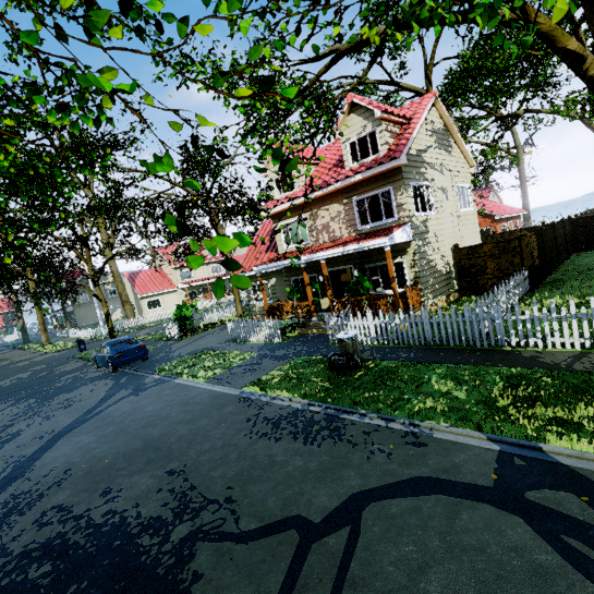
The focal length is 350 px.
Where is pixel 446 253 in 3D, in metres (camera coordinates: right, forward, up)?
(6.95, 16.04, 2.03)

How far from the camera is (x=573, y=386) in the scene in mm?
6419

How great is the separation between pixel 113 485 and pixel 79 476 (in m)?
1.26

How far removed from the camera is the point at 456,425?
241 inches

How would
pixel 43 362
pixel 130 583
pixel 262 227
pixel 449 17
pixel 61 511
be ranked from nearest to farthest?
pixel 449 17 < pixel 130 583 < pixel 61 511 < pixel 262 227 < pixel 43 362

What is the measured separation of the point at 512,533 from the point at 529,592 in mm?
692

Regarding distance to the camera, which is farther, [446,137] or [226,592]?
[446,137]

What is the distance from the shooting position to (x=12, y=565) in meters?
5.10

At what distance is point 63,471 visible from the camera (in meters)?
7.74

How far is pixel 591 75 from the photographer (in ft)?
16.2

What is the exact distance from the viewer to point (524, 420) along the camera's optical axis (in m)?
5.85

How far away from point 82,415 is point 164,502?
7.42 m

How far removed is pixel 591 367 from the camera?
22.8ft

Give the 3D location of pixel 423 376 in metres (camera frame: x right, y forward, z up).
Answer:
(3.08, 8.39, -1.93)

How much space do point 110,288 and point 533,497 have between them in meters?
65.5

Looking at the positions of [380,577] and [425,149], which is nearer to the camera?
[380,577]

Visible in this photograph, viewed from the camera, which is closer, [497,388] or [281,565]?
[281,565]

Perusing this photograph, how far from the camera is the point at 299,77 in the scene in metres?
6.79

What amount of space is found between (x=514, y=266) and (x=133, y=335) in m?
30.9

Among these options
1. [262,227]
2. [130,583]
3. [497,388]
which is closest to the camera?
[130,583]

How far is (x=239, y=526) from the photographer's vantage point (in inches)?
191

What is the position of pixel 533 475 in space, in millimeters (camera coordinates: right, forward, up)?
(3171, 4598, -2390)

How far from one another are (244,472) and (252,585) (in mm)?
2313
